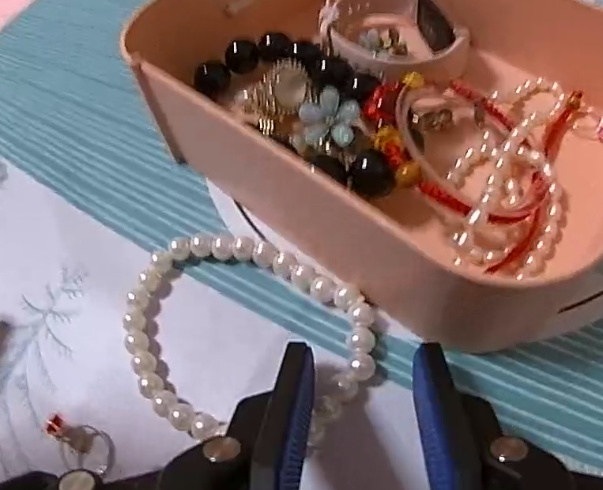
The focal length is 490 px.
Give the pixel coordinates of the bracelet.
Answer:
(249, 318)

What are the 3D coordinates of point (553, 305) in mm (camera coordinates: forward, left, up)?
(108, -62, -16)

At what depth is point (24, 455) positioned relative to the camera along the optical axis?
0.423ft

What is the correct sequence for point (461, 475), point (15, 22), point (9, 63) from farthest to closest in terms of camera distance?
1. point (15, 22)
2. point (9, 63)
3. point (461, 475)

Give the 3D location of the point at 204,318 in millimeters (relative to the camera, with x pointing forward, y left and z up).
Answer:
(147, 30, -22)

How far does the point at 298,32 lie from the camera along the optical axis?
20.9 cm

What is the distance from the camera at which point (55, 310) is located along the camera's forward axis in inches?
6.11

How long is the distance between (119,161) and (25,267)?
0.190 ft

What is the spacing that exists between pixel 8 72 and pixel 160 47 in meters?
0.155

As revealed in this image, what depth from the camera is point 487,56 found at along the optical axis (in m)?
0.190

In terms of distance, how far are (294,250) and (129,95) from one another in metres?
0.122

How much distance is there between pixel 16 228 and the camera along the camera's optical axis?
179 millimetres

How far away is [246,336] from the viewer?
14.2 centimetres

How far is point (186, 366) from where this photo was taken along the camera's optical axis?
0.139 metres

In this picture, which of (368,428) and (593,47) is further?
(593,47)

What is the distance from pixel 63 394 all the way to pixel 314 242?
0.313 ft

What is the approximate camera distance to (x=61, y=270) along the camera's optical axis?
0.538 ft

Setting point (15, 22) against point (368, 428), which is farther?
point (15, 22)
